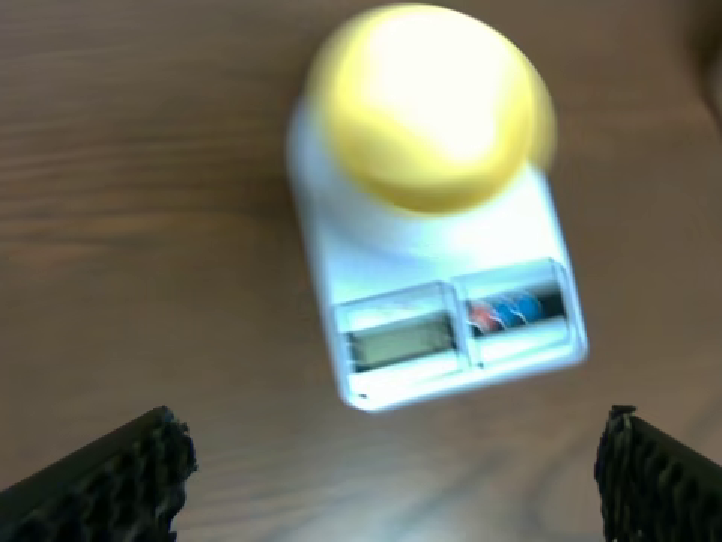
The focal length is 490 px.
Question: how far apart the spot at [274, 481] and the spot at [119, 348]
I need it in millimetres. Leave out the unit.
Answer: 118

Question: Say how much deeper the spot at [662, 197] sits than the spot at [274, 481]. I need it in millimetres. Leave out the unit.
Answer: 53

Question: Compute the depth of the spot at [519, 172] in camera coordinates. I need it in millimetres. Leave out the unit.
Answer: 249

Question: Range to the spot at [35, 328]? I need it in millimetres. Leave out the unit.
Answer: 293

